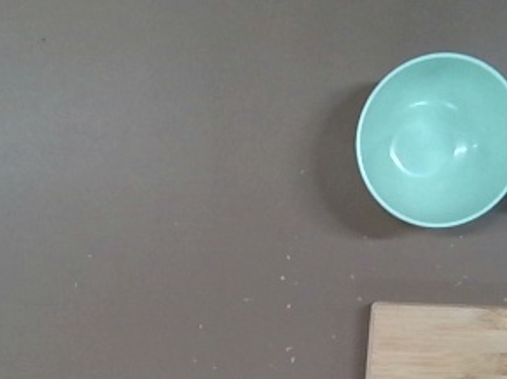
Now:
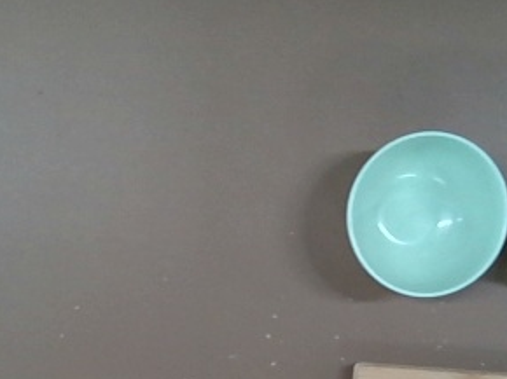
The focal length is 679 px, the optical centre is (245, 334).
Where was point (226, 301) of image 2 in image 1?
[238, 243]
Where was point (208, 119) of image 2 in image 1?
[213, 57]
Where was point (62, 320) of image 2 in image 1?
[75, 269]
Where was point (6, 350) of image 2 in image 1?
[22, 301]
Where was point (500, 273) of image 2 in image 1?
out of view
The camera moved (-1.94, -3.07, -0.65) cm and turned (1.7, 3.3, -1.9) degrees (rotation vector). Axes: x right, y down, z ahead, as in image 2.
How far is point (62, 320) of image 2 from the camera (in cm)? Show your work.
Match in image 1: (75, 269)
Lens distortion: small
Without the rotation = (75, 269) rotated by (-1.7, -3.3, 1.9) degrees = (35, 282)
Disparity in y = 282 − 320 = -38 px
Pixels from centre = 282 − 334 = -52 px
Depth = (focal length × move down − pixels from centre × move ahead) / disparity = (679 × (-3.07) − (-52) × (-0.65)) / (-38) = (-2084.53 − 33.8) / (-38) = -2118.33 / (-38) = 55.7 cm
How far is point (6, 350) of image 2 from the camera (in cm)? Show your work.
Match in image 1: (22, 301)
Lens distortion: small
Without the rotation = (22, 301) rotated by (-1.7, -3.3, 1.9) degrees = (-21, 313)
Disparity in y = 313 − 350 = -37 px
Pixels from centre = 313 − 334 = -21 px
Depth = (focal length × move down − pixels from centre × move ahead) / disparity = (679 × (-3.07) − (-21) × (-0.65)) / (-37) = (-2084.53 − 13.65) / (-37) = -2098.18 / (-37) = 56.7 cm
